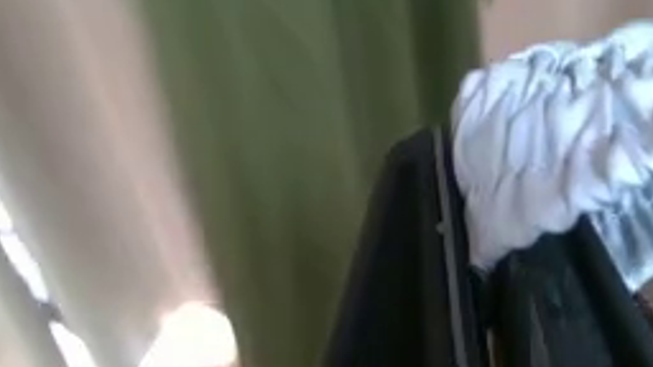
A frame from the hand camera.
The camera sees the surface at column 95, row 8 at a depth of 60.9 centimeters.
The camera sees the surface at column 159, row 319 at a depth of 85.3 centimeters.
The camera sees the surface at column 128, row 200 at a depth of 73.8 centimeters.
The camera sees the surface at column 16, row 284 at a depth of 74.3 centimeters.
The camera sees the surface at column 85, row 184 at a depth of 71.1 centimeters.
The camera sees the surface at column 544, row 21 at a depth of 75.3 centimeters.
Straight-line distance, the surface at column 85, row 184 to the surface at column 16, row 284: 11.4 centimeters.
